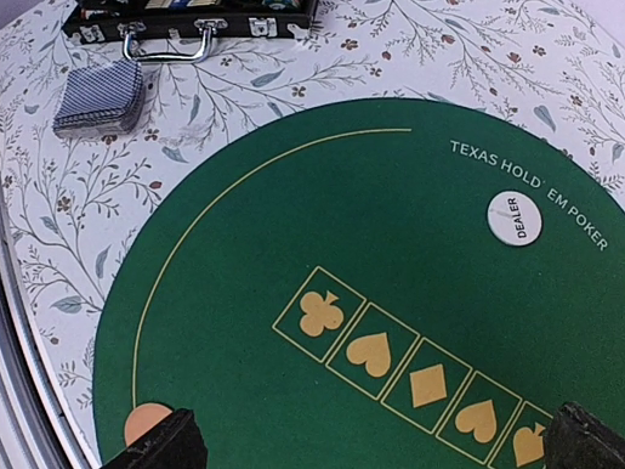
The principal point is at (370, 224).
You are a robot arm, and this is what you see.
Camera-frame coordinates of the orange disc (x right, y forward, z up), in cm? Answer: (-15.8, 23.8, -13.6)
